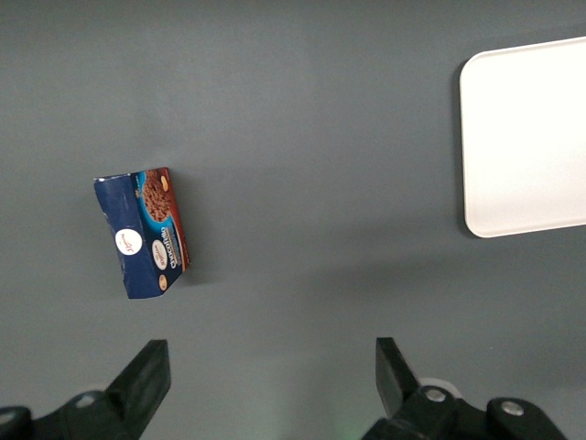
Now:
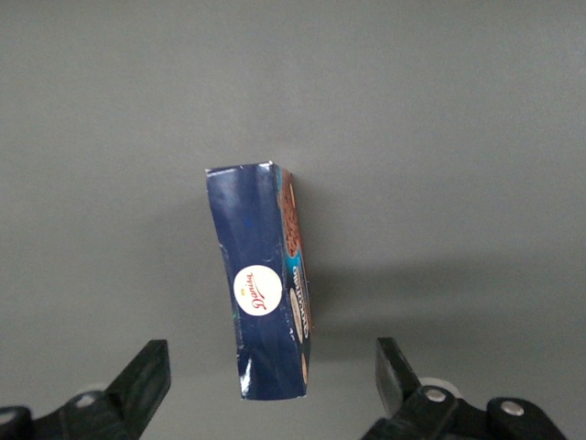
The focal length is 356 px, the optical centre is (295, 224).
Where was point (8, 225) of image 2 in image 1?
out of view
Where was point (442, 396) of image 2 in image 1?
on the gripper
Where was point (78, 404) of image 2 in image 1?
on the gripper
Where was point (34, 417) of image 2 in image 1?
on the gripper
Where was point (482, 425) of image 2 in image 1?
on the gripper
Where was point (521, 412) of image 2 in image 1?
on the gripper
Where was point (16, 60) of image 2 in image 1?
out of view
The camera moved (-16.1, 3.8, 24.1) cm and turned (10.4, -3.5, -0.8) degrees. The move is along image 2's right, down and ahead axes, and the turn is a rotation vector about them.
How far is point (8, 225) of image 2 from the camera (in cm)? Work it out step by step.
Same point in image 1: out of view, so can't triangulate
Depth by eye ≈ 35.9 cm
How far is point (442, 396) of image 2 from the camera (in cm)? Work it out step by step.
Same point in image 1: it moves with the camera, so can't triangulate
Depth by eye ≈ 10.1 cm
